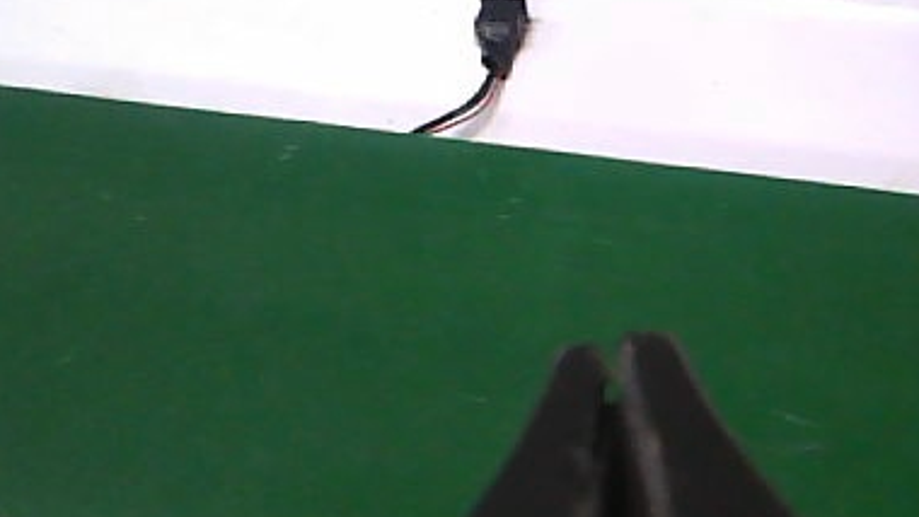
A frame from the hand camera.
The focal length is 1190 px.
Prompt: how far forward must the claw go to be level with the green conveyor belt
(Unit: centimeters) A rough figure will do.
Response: 20 centimeters

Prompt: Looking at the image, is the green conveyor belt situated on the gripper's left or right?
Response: left

